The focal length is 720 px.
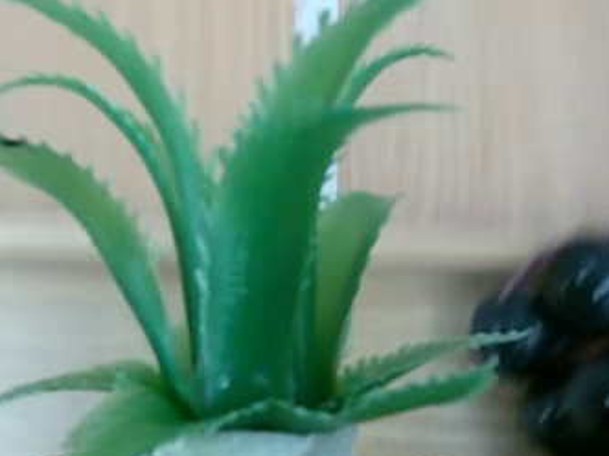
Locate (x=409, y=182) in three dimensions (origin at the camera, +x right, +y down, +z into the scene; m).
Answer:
(0.025, -0.010, 0.170)

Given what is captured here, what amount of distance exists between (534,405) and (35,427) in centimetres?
10.4

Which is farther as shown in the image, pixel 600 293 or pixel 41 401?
pixel 41 401

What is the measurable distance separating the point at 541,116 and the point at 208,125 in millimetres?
80

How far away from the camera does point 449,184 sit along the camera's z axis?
0.17 metres

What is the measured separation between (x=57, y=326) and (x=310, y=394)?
79 millimetres

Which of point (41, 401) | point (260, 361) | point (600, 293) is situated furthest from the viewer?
point (41, 401)

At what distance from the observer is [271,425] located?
0.09 m

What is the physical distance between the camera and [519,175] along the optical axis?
0.556 ft

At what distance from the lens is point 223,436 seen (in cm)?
9.2

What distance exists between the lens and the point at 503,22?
0.18 meters

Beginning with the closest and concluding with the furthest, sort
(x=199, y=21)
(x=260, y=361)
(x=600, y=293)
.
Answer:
(x=260, y=361) < (x=600, y=293) < (x=199, y=21)

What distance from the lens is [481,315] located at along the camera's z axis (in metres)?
0.15

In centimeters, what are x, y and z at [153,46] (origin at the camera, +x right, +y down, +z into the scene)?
(-3.7, -4.4, 18.2)

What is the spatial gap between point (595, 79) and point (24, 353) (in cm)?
14.7

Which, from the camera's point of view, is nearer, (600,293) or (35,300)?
(600,293)

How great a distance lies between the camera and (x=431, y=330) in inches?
6.11

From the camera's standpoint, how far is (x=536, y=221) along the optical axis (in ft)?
0.55

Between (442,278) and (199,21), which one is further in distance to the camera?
(199,21)

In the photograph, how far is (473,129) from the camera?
6.81 inches

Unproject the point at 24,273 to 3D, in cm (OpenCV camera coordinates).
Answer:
(-6.2, 1.0, 15.9)

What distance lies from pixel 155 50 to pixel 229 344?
0.11 m

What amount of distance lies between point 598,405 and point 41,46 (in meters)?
0.15
